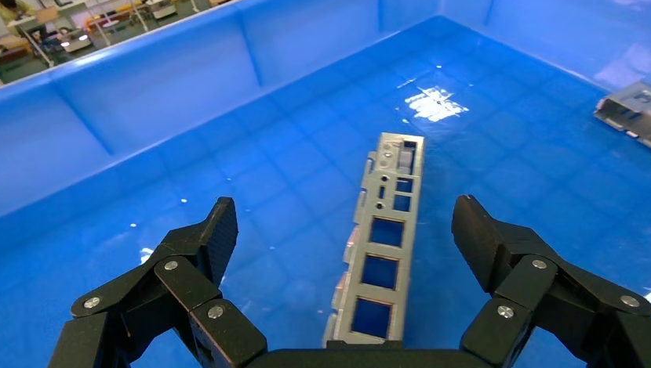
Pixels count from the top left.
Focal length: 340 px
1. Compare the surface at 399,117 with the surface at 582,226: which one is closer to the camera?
surface at 582,226
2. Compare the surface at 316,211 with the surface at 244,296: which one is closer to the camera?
surface at 244,296
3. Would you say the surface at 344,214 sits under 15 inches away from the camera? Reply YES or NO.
YES
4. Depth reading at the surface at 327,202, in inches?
9.3
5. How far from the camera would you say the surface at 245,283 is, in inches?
8.1
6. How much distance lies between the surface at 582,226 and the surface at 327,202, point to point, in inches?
6.2
